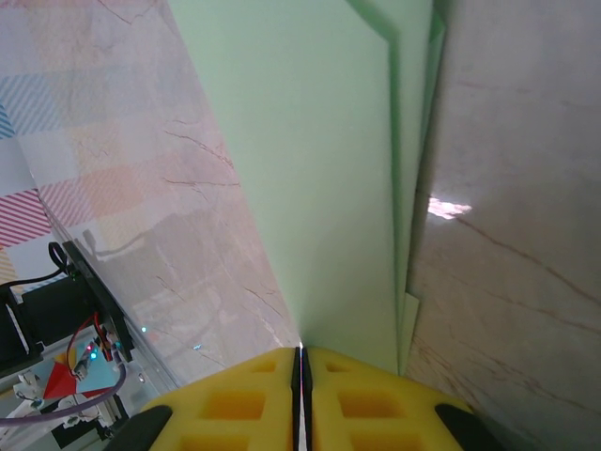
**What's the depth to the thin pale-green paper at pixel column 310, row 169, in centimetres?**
7.0

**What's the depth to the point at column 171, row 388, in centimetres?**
29.6

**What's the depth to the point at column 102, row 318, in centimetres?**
40.1

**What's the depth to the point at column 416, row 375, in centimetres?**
6.9

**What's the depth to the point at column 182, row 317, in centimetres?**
18.3

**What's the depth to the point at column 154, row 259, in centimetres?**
18.6

